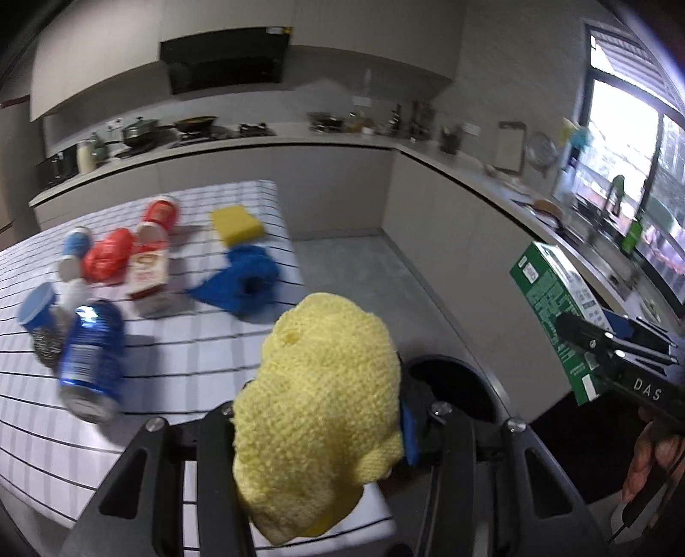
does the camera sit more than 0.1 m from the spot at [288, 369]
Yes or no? no
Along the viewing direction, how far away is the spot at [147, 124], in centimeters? Close to 117.5 cm.
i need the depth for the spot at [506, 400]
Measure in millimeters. Roughly 1017 mm.
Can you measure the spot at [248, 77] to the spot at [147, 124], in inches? Roughly 31.3 in.
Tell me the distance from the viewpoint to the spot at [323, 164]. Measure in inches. It's 61.9 in away.
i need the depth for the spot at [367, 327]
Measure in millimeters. I'd estimate 95 mm.
